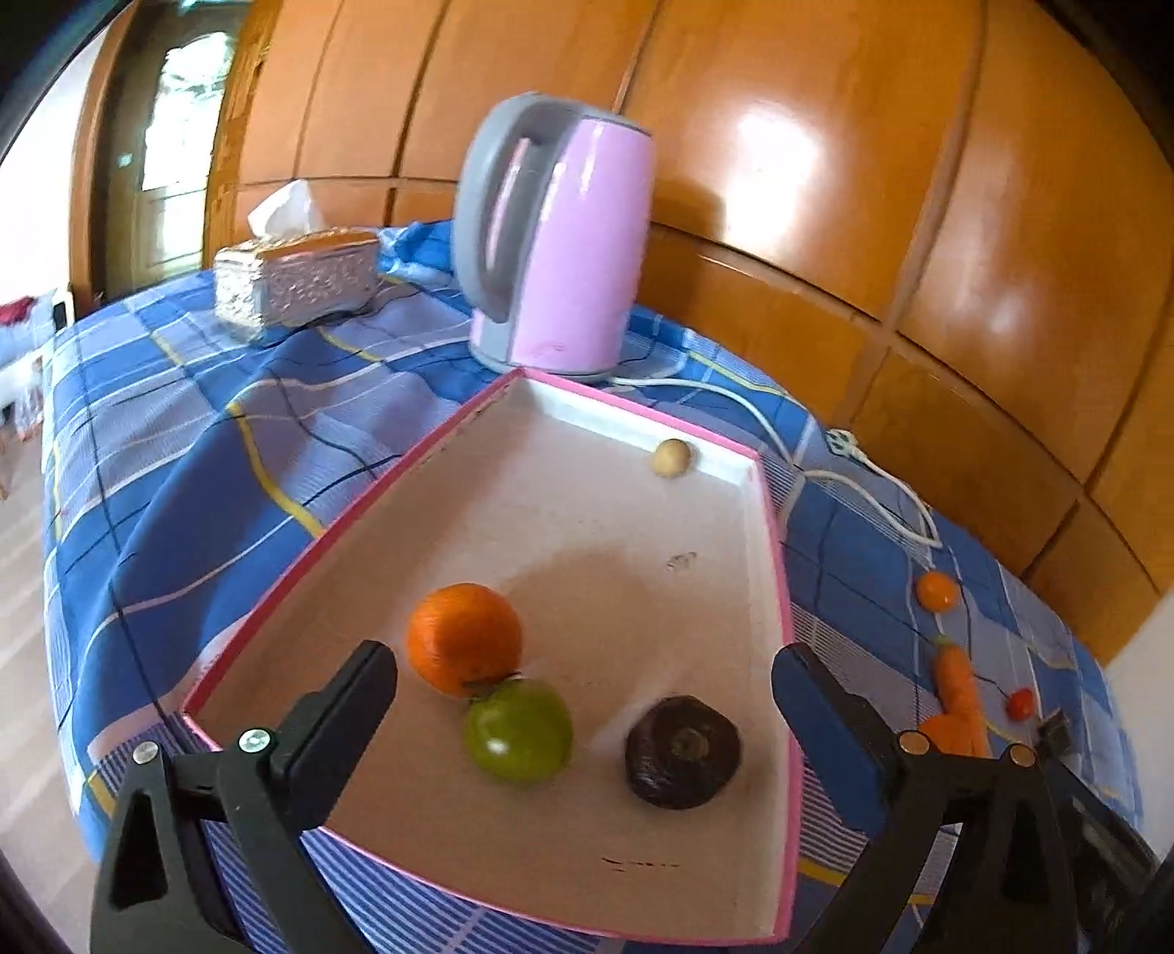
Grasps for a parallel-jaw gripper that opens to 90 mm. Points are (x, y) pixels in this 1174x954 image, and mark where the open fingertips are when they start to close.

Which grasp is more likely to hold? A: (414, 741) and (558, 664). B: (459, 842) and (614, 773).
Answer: A

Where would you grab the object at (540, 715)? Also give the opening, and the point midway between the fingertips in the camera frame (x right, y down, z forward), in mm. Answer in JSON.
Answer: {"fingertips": [[407, 728], [555, 678]], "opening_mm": 57, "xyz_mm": [-34, 66, 142]}

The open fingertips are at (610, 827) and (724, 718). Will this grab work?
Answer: Yes

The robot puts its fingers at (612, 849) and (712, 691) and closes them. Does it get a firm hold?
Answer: Yes

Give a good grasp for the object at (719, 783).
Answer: [[617, 702], [723, 823]]

